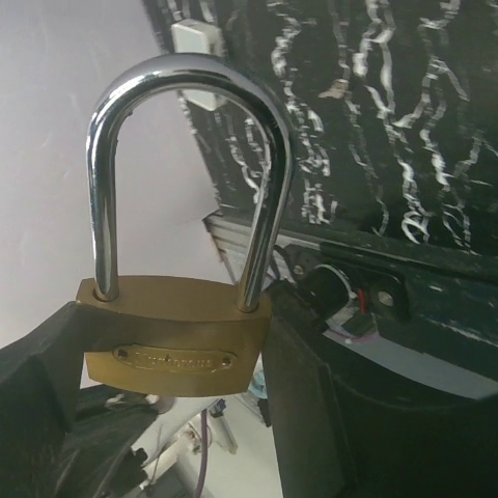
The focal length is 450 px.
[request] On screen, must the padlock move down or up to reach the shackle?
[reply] up
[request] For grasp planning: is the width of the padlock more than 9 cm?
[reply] No.
